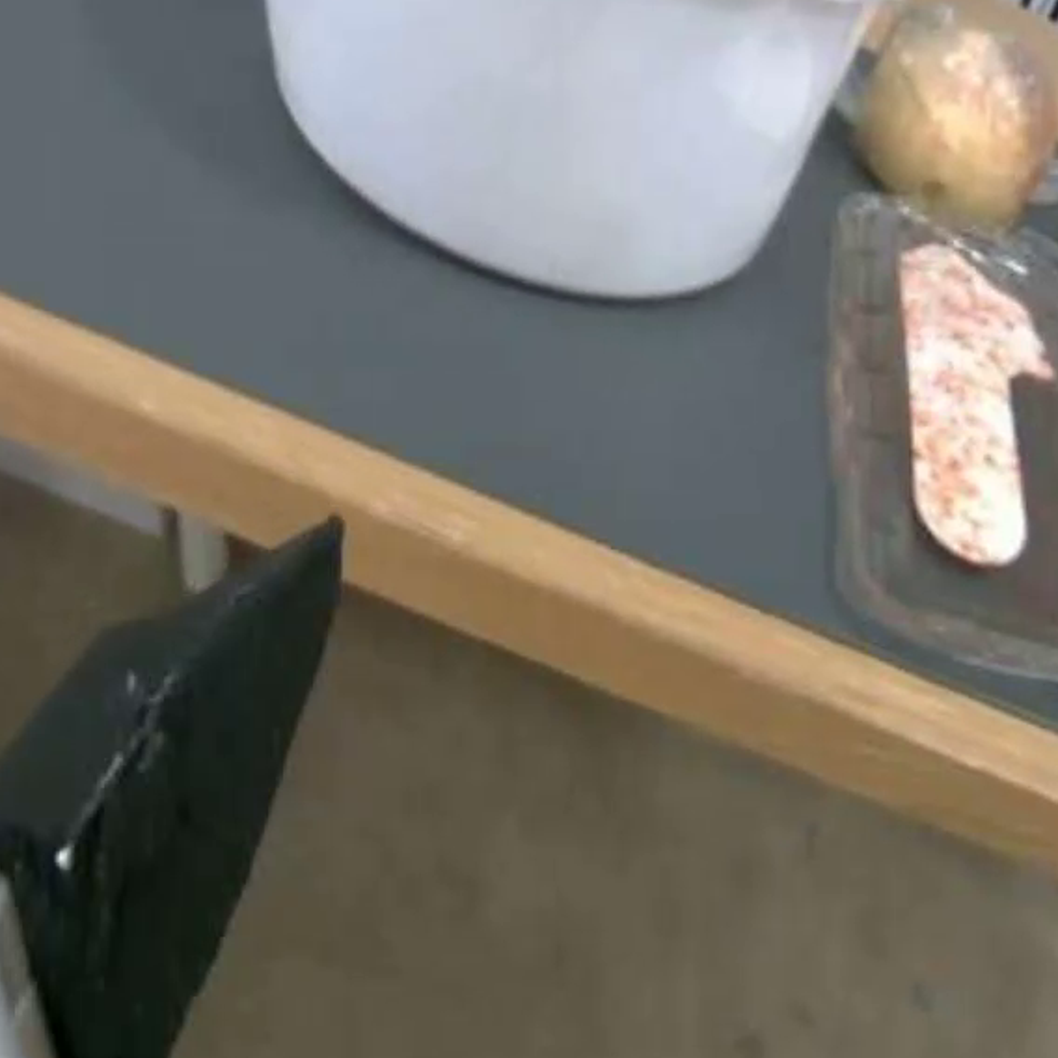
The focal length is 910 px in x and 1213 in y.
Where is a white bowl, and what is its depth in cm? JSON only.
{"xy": [567, 99], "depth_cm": 24.1}
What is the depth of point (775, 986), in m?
1.07
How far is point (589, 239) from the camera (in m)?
0.27
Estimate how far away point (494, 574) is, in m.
0.22
